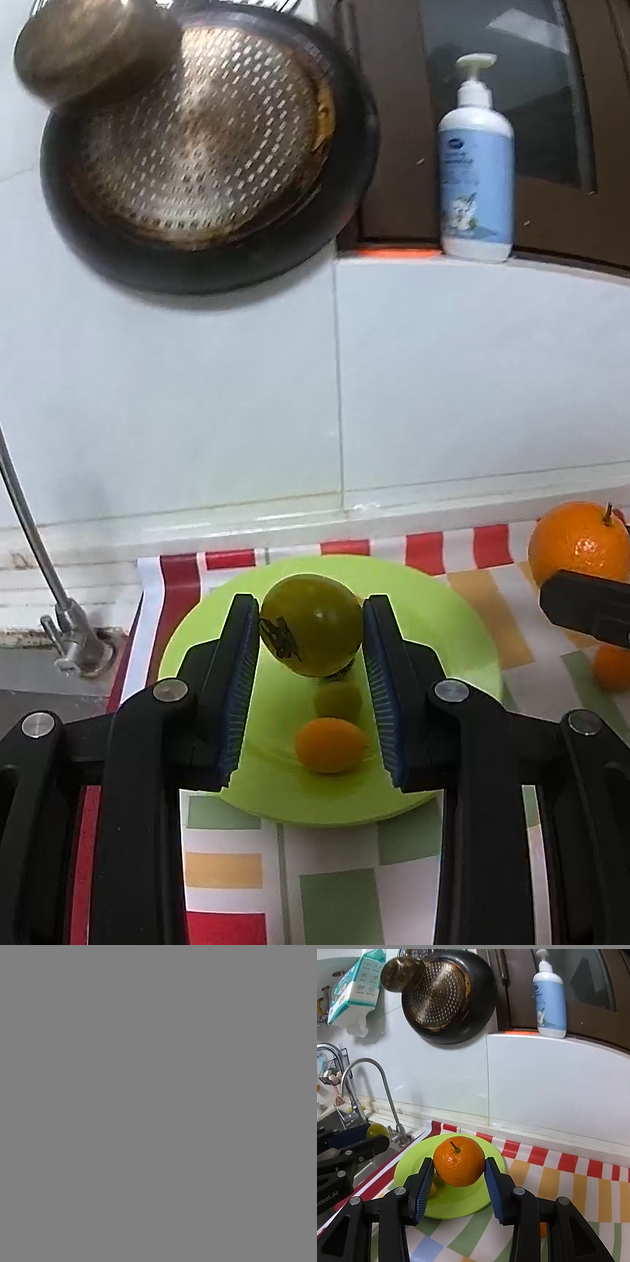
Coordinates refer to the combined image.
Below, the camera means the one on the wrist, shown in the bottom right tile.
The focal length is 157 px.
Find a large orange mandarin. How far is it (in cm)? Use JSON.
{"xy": [459, 1164], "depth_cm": 10.5}
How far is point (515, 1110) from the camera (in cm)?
32.1
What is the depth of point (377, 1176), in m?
0.307
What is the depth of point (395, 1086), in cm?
48.4
